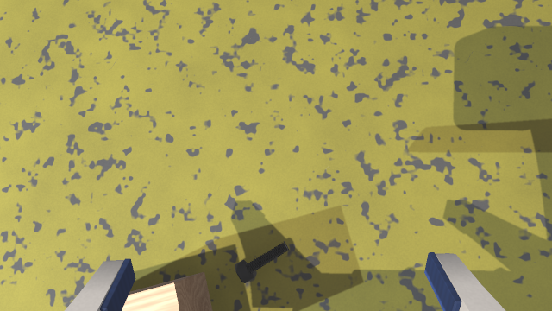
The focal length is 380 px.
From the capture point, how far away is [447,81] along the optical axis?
7.36 inches

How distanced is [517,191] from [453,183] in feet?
0.093

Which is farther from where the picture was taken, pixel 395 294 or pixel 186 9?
pixel 186 9

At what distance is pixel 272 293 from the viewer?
0.569ft

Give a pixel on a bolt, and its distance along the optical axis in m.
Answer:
[258,263], 0.170 m

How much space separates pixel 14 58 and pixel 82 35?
1.58 inches

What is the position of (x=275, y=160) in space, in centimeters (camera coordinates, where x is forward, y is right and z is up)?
(18.6, 0.0, -0.2)

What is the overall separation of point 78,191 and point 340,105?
139 millimetres

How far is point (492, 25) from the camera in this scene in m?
0.191

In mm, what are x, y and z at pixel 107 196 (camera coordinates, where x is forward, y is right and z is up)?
(189, -84, -20)

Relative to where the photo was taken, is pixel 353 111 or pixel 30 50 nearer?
pixel 353 111

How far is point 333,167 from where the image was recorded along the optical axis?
183 mm

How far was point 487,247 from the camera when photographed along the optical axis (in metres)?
0.170

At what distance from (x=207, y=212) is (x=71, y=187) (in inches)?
2.83

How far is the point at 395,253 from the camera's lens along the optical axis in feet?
0.567

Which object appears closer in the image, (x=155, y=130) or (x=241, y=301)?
(x=241, y=301)

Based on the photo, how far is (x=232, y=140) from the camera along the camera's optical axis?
0.190 m

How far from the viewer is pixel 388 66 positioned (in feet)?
0.627
